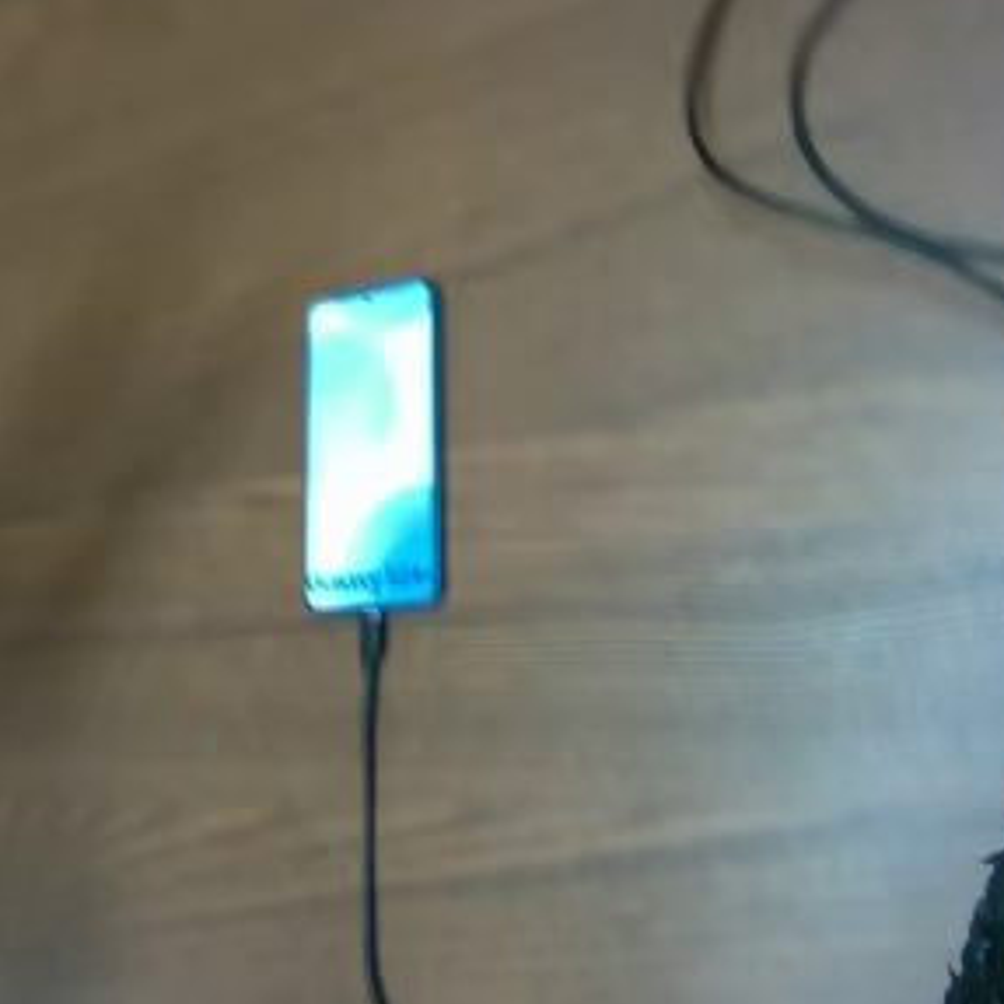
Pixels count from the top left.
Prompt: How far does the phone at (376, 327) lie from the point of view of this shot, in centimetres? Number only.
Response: 56.6

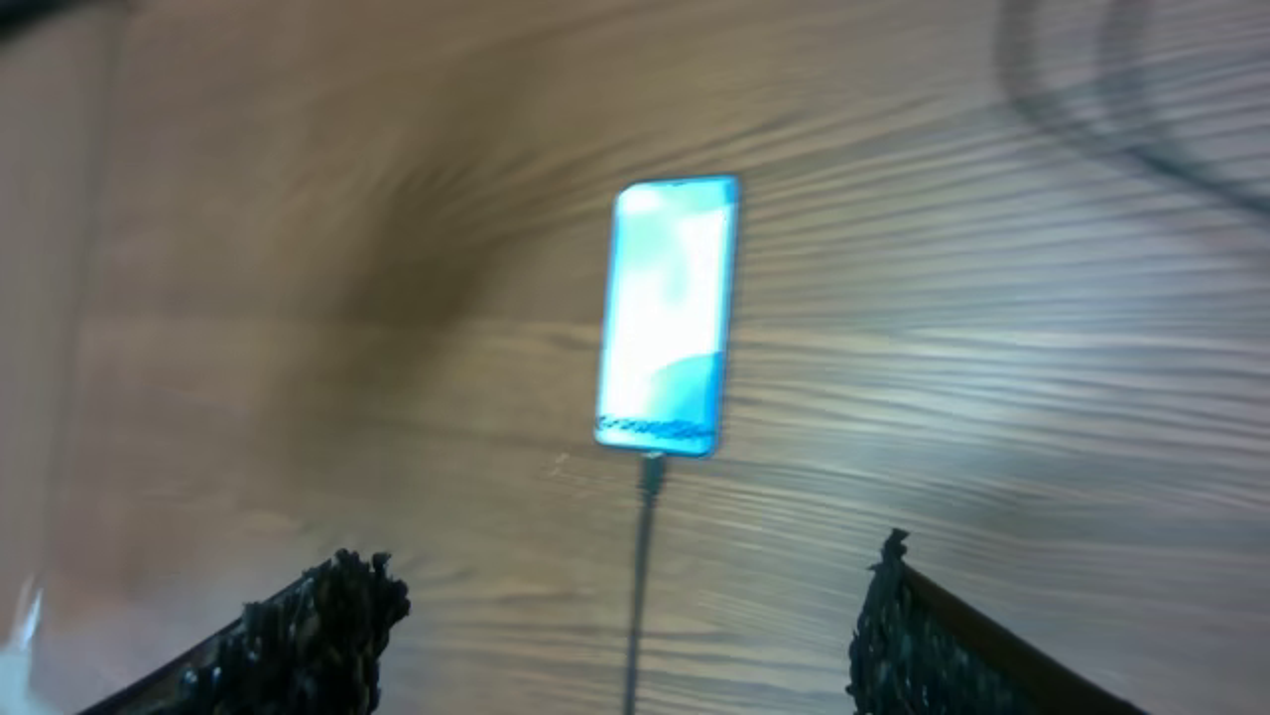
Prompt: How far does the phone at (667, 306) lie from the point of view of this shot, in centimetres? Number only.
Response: 37.4

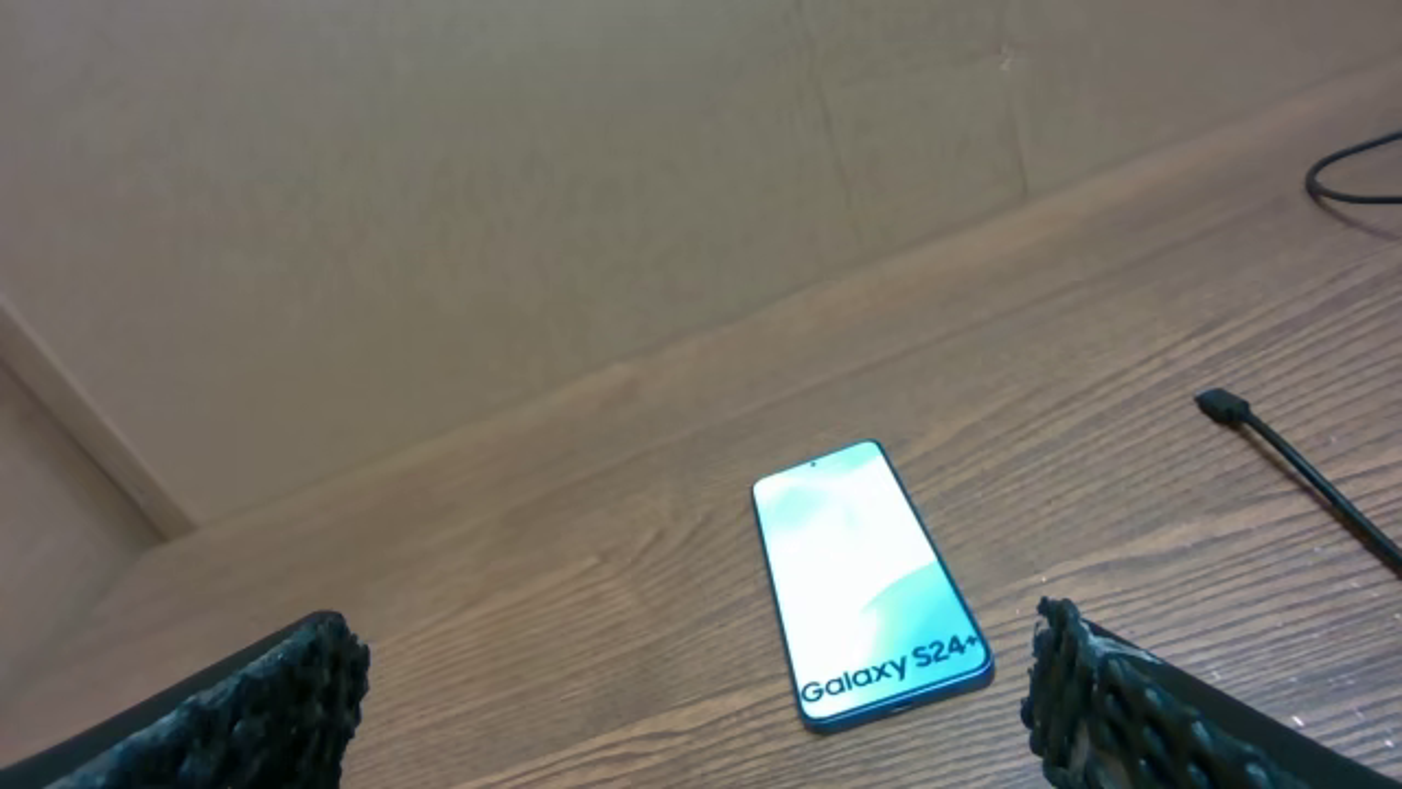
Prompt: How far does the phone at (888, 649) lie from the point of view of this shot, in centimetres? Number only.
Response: 27.8

